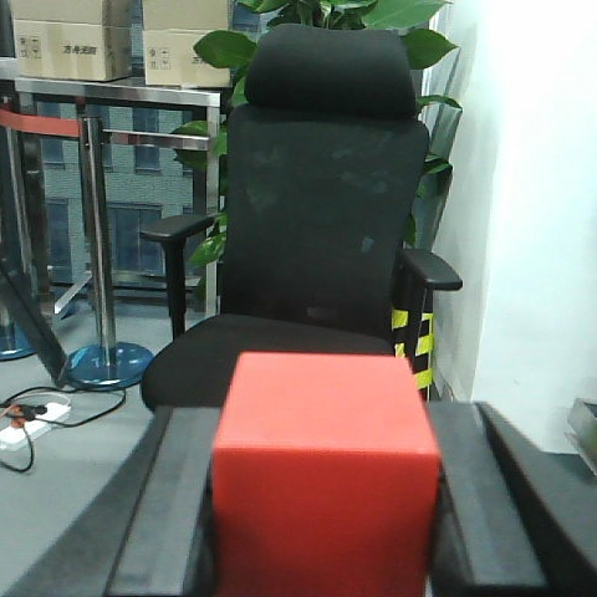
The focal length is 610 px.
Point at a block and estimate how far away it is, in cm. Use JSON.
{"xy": [326, 467], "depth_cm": 7.8}
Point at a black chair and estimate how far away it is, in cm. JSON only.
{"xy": [321, 212], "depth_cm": 147.3}
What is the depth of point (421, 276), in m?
1.134
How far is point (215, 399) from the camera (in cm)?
115.0
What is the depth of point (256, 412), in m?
0.085
